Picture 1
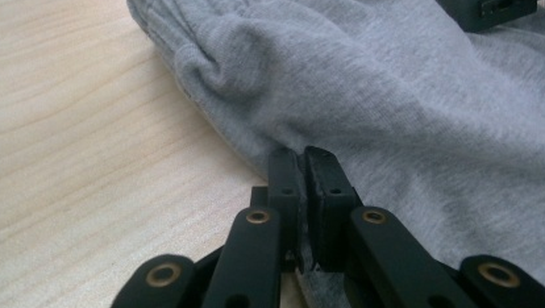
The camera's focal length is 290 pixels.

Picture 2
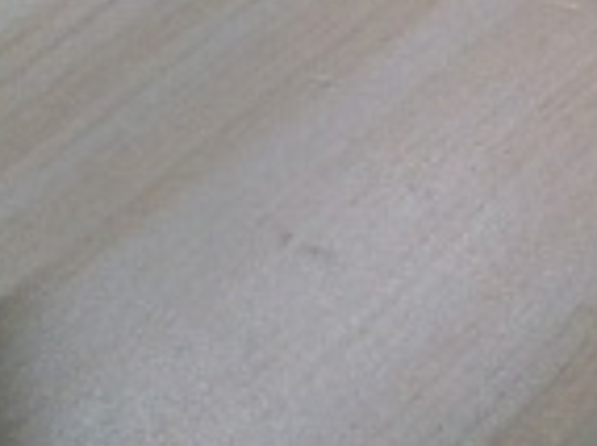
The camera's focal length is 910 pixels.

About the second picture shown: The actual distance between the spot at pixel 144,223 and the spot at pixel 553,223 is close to 4.9 cm.
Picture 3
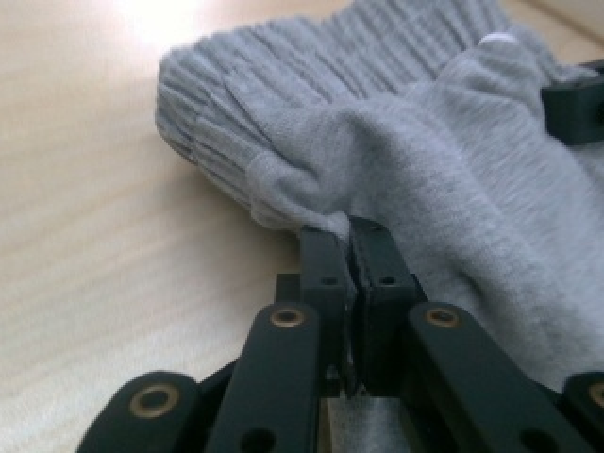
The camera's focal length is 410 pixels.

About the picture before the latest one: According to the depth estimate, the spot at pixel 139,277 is 10.6 cm from the camera.
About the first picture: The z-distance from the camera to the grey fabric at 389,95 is 8.1 cm.
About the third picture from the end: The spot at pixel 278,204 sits 7.7 cm from the camera.
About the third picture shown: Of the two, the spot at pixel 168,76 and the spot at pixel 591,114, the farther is the spot at pixel 591,114.
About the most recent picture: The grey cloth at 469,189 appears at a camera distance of 9.4 cm.
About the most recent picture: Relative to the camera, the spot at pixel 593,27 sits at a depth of 28.3 cm.
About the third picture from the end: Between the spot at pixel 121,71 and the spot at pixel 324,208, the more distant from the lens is the spot at pixel 121,71.
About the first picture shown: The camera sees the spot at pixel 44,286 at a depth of 9.0 cm.
